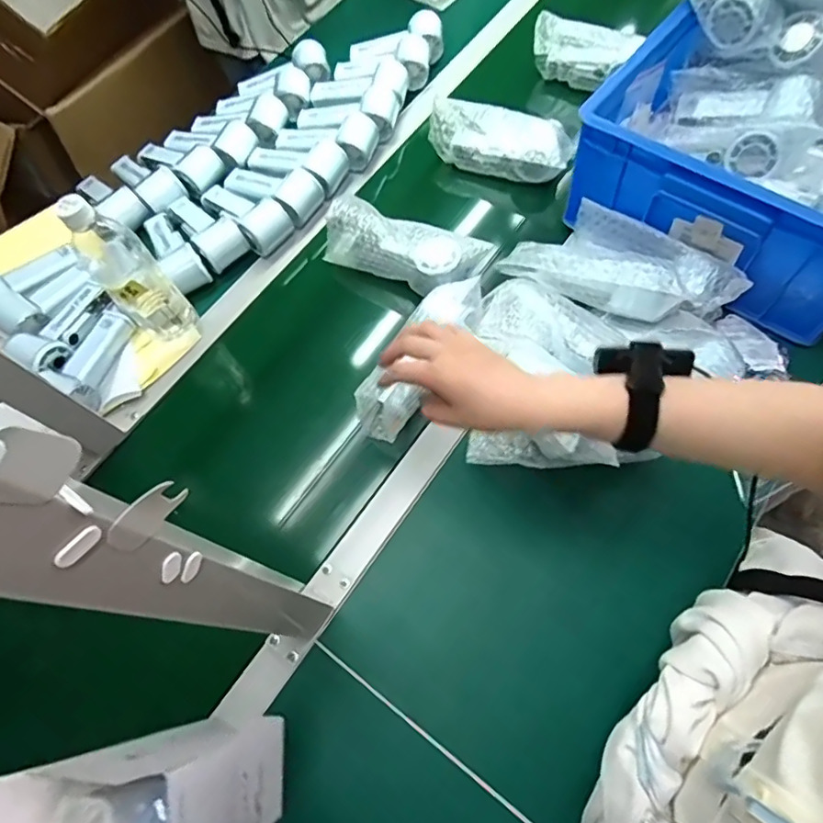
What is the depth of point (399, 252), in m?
0.655
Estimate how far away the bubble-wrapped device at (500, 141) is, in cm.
75.6
